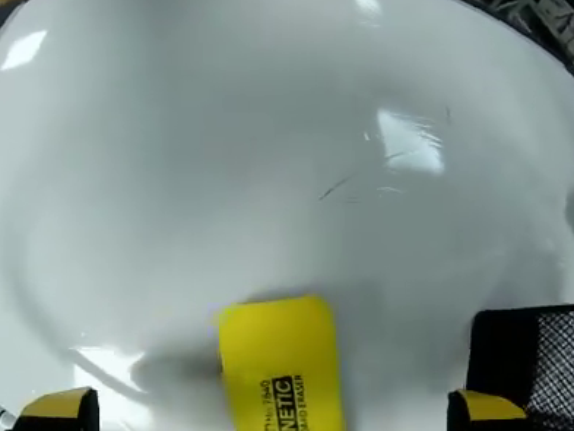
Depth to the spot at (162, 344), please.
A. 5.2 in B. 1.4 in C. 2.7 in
A
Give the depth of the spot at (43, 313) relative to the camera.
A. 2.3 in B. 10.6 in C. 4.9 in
C
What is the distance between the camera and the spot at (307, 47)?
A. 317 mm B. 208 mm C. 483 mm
B
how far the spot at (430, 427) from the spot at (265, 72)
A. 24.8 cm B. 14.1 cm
A
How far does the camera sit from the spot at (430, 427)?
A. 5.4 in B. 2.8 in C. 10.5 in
A
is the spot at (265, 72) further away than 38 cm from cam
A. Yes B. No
B
